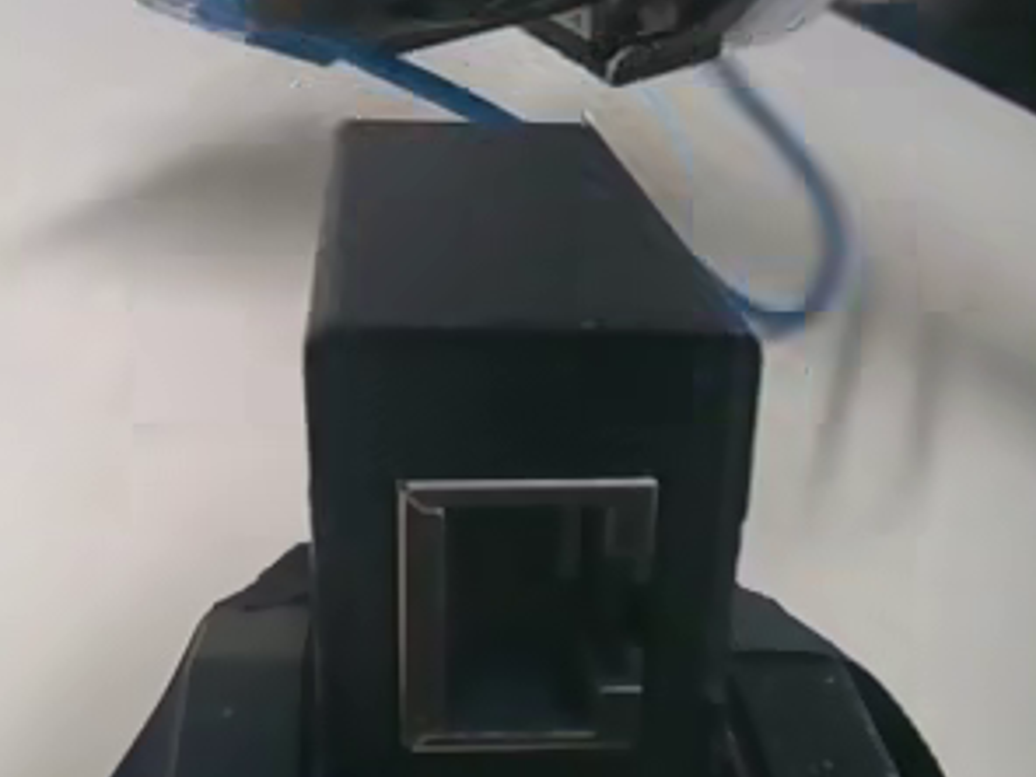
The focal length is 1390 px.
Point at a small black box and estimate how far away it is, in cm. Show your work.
Pixel: (530, 519)
Endpoints: (320, 684), (715, 684)
Span in pixels = 715 - 320 = 395 px
Physical span ≈ 1.9 cm
Depth = focal length · physical span / span in pixels = 1390 · 1.9 / 395 = 6.7 cm
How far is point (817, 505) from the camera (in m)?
0.295
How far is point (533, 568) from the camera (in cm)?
6.7
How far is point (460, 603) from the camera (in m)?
0.067
